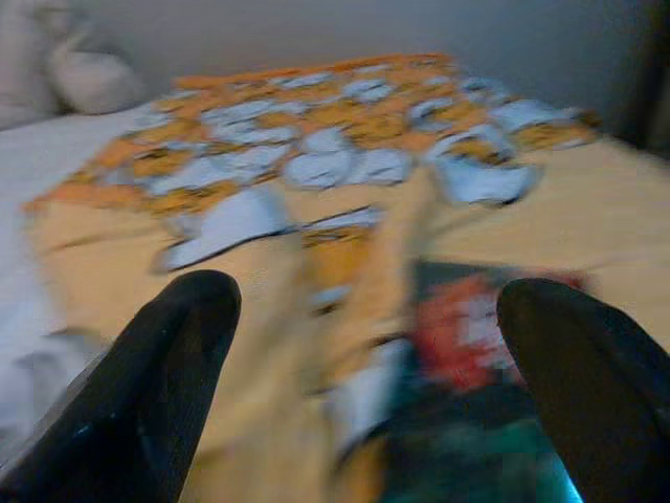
(1) Distance of the surface at <289, 285> from the lens? Use meters.
Solution: 0.30
(2) I want to know how far the surface at <667, 304> is from the camera. Use meters.
Solution: 0.30
(3) Need depth of the surface at <177, 313> from the camera. Use meters.
Solution: 0.08
(4) Which is further off, the surface at <286, 239> or the surface at <404, 78>?
Solution: surface at <404, 78>
(5) Is the surface at <434, 252> or is the surface at <141, 198> the farther one from the camera?
Solution: surface at <141, 198>
(6) Measure the straight-line distance from the surface at <434, 252> to the surface at <404, 78>. Use meters.
Solution: 0.75
